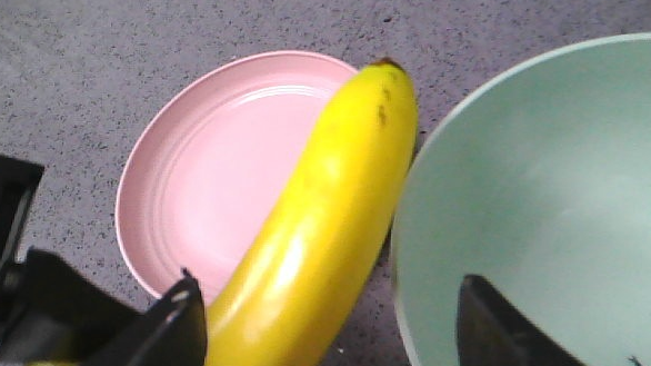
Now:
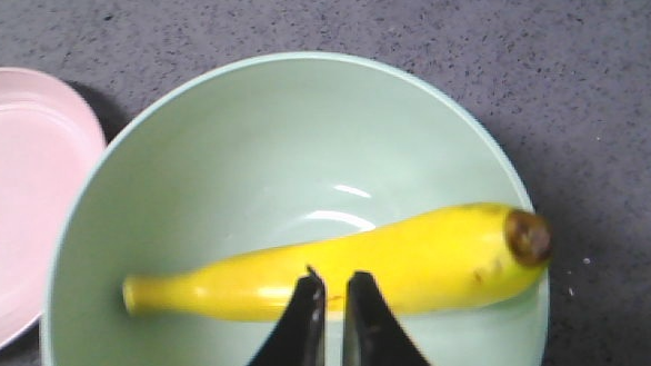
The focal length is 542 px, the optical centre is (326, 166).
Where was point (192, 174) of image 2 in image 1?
[504, 157]
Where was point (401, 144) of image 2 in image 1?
out of view
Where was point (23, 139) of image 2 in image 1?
[304, 117]
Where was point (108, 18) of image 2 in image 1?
[387, 20]
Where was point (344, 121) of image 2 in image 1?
out of view
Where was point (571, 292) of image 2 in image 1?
out of view
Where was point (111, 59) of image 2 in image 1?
[388, 56]
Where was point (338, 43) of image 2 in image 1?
hidden
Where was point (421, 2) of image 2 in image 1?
out of view
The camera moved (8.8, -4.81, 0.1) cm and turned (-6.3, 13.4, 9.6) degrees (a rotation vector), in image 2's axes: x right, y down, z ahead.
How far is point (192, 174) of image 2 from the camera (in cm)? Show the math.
In image 1: (504, 157)
Lens distortion: small
With the camera's turn undone = (504, 157) rotated by (6.3, -13.4, -9.6) degrees = (364, 81)
Disparity in x = 364 − 192 = 172 px
Pixels from centre = 364 − 326 = 38 px
Depth = (focal length × move right − pixels from centre × move ahead) / disparity = (542 × 8.8 − 38 × 0.1) / 172 = (4769.6 − 3.8) / 172 = 4765.8 / 172 = 27.7 cm
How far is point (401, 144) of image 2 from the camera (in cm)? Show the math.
In image 1: out of view, so can't triangulate
Depth ≈ 25.9 cm
